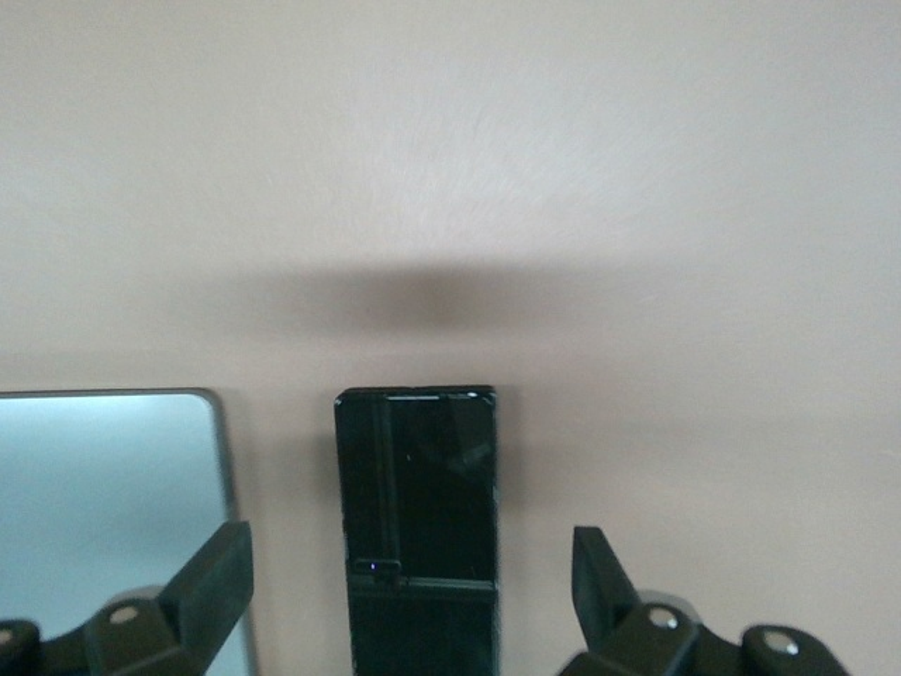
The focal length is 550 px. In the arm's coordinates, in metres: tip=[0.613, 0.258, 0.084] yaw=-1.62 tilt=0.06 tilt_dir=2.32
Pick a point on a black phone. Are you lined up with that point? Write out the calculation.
Black phone: at (417, 447)
Spot straight below the gripper: (434, 453)
Error right in the picture: about -0.007 m
Error up in the picture: about 0.003 m
Picture right, in the arm's axes = (cos(yaw), sin(yaw)) = (cos(-1.62), sin(-1.62)) = (-0.049, -0.999)
Picture up, in the arm's axes = (-sin(yaw), cos(yaw)) = (0.999, -0.049)
Move = error right * picture right + error up * picture up = -0.007 * (-0.049, -0.999) + 0.003 * (0.999, -0.049) = (0.003, 0.007) m
Goal = tip + move = (0.613, 0.258) + (0.003, 0.007) = (0.616, 0.265) m
Length of the move = sqrt(0.003^2 + 0.007^2) = 0.008 m
Lined up (within 0.02 m)? 0.008 < 0.02, so yes
